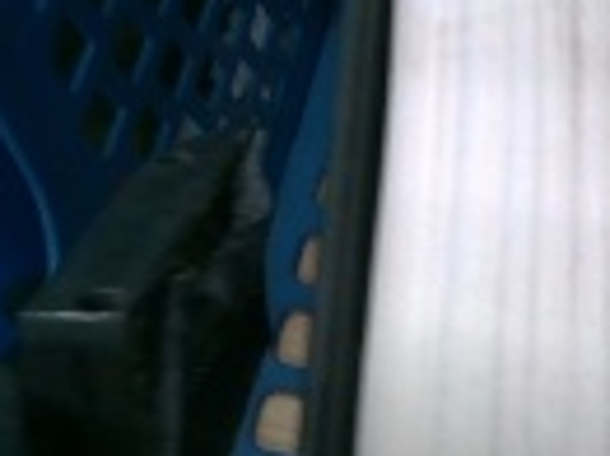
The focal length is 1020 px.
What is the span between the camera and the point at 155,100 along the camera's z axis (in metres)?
0.237

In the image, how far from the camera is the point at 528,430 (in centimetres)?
6.7

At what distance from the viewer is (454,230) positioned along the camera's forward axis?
0.239 ft

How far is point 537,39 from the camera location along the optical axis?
0.077 meters

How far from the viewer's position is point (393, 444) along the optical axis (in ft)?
0.223

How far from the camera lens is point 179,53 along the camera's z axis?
0.246 metres

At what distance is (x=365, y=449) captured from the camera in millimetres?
68

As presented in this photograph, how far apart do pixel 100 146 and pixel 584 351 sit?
0.171 meters

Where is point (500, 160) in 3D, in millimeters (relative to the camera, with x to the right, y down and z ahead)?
(15, -5, 74)

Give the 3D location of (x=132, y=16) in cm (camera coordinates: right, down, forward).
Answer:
(-3.6, -4.6, 22.3)

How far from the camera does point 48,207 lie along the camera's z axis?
20.6 centimetres

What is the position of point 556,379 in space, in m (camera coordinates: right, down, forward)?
(0.017, 0.010, 0.067)

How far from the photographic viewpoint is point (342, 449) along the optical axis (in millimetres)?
69
